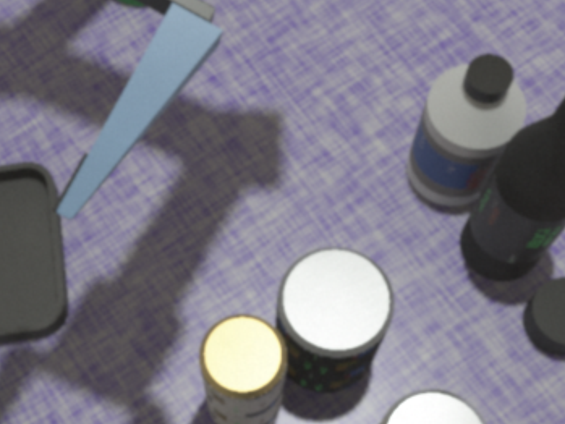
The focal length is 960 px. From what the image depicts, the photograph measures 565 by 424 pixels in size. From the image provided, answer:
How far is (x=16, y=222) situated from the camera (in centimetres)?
74.5

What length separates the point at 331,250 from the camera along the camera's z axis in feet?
2.064

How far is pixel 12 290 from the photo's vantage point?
72.2cm

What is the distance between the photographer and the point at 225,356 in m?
0.573

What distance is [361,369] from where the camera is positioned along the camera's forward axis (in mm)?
662

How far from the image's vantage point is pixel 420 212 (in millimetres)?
761

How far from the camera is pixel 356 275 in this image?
2.040 feet

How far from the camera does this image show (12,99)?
792 millimetres

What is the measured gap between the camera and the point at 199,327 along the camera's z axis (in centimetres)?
71.9

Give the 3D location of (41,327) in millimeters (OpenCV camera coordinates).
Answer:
(-178, 85, 693)
